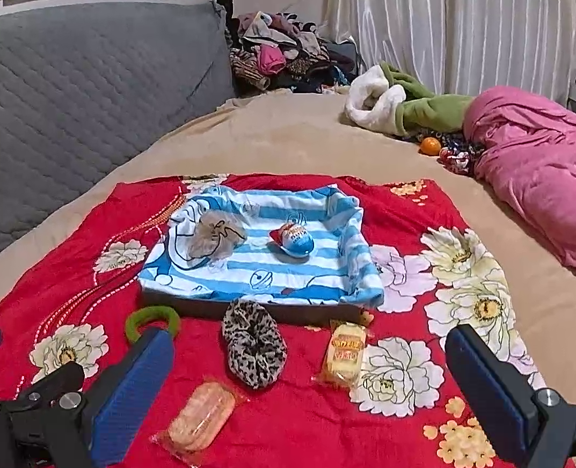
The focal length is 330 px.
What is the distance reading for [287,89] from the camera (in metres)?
1.859

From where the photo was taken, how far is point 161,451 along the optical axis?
0.840 ft

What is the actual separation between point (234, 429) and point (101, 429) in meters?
0.268

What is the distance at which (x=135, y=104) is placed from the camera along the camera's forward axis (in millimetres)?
1052

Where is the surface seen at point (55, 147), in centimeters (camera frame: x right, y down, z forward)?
(-66.3, -24.1, 73.9)

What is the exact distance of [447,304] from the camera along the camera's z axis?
1.326 feet

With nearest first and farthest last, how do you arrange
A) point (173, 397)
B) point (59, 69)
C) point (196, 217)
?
point (173, 397), point (196, 217), point (59, 69)

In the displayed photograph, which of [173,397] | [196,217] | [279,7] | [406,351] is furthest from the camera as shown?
[279,7]

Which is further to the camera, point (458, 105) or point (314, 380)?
point (458, 105)

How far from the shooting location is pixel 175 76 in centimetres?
127.4

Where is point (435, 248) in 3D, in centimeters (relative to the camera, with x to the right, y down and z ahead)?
(24.9, 2.5, 52.2)

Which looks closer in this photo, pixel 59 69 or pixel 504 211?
pixel 504 211

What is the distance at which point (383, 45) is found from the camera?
2.226 metres

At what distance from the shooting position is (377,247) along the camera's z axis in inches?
21.07

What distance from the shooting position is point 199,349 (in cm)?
38.2

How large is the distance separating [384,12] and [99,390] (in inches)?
109.76

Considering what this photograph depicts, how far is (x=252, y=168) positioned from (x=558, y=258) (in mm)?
745

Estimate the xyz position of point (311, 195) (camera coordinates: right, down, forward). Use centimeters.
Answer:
(4.2, -6.9, 58.7)

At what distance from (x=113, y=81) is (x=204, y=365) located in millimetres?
1023

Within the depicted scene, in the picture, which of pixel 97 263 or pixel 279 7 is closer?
pixel 97 263

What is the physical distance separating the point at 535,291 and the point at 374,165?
0.535 meters

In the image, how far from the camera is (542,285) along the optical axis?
430 mm

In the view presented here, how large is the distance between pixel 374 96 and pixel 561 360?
1.138m
